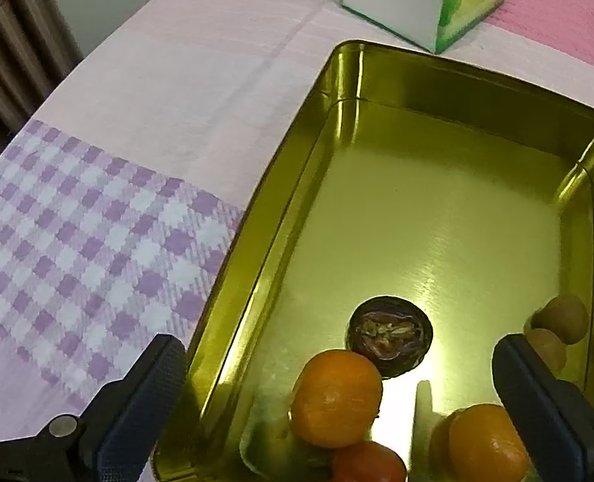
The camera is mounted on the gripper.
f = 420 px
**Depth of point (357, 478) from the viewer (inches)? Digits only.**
5.4

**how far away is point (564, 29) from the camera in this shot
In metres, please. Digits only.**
0.288

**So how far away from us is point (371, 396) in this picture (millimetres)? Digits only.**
146

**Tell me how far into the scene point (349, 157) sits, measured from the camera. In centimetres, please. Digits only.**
23.2

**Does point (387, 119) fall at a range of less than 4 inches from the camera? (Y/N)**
N

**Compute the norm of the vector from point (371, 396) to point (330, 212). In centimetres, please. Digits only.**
10.3

